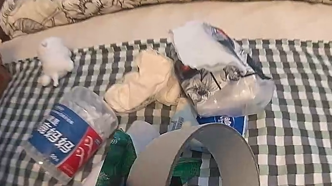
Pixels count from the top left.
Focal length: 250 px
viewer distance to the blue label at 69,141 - 21.9cm
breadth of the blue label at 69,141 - 4.9cm
